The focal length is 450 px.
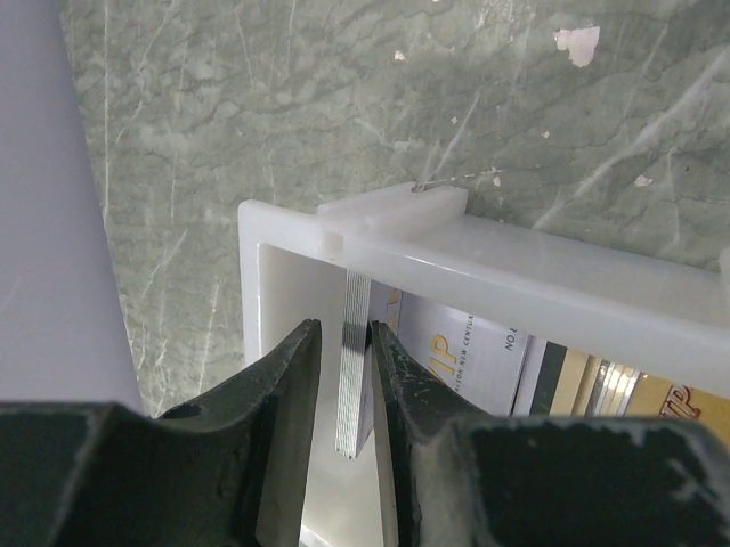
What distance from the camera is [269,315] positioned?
0.433 feet

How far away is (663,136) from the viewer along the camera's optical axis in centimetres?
13.0

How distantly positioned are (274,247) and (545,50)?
0.11 metres

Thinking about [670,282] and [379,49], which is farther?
[379,49]

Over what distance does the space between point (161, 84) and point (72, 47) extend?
0.323 feet

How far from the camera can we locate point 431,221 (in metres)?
0.14

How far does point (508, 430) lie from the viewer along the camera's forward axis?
1.29 inches

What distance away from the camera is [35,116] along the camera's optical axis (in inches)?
12.23

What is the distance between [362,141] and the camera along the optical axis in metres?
0.19

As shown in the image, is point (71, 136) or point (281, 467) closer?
point (281, 467)

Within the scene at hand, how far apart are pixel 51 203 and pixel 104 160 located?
58 millimetres

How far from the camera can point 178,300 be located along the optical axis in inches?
12.26

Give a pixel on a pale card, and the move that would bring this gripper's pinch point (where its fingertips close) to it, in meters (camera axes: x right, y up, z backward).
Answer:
(456, 354), offset (0.034, -0.011, -0.020)

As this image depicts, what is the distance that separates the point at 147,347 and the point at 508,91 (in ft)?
1.08

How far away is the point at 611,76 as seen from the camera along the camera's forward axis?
133 millimetres

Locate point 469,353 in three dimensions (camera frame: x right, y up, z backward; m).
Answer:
(0.039, -0.029, -0.166)

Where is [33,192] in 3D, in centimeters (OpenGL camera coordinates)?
(-23.8, 6.1, -31.8)

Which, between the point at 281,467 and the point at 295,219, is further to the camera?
the point at 295,219
